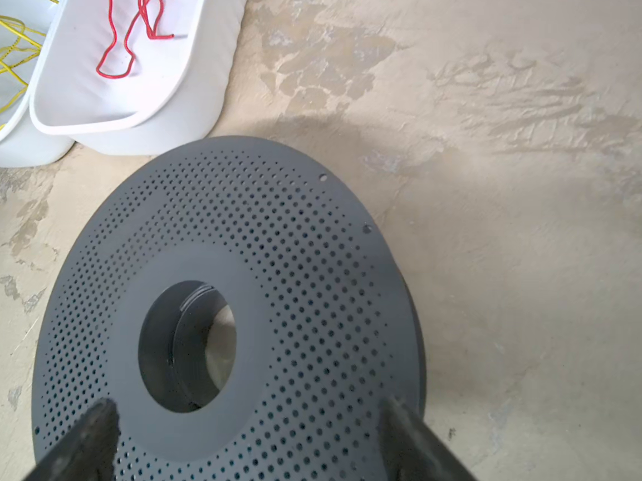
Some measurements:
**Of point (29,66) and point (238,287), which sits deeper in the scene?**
point (29,66)

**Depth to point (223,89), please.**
27.2 cm

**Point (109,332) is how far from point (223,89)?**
18.2 cm

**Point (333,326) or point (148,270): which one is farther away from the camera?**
point (148,270)

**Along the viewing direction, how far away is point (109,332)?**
18.0 cm

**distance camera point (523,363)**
19.5 cm

